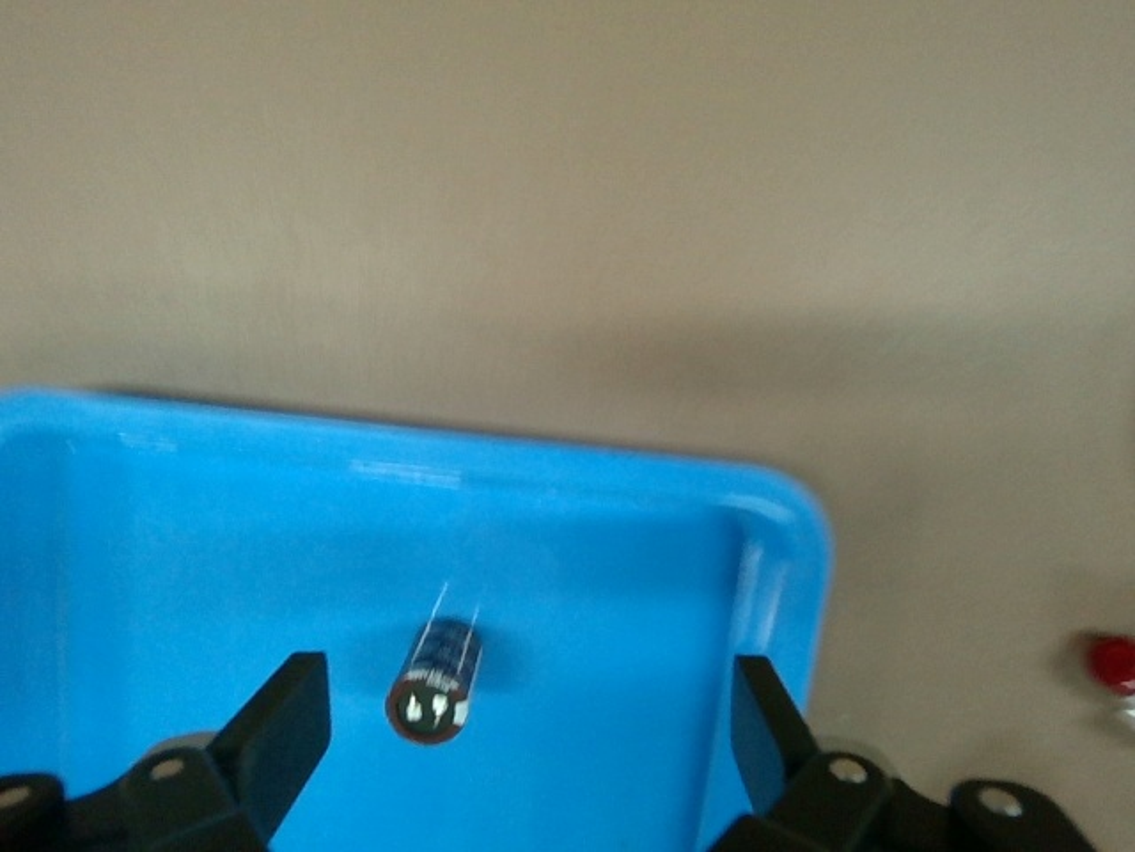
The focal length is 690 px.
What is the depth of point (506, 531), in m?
0.29
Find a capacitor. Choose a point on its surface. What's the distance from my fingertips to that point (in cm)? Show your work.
Where the fingertips would meet: at (529, 693), depth ≈ 16.4 cm
Capacitor: at (438, 678), depth ≈ 24.8 cm
Ahead = object depth − fingertip depth = 24.8 − 16.4 = 8.4 cm
Right of the fingertips ≈ -3.8 cm
Down from the fingertips ≈ 2.7 cm
Straight-line distance = √(ahead² + right² + down²) = √(8.4² + (-3.8)² + 2.7²) = 9.6 cm
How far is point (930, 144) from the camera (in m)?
0.27
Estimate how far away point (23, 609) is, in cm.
27.6
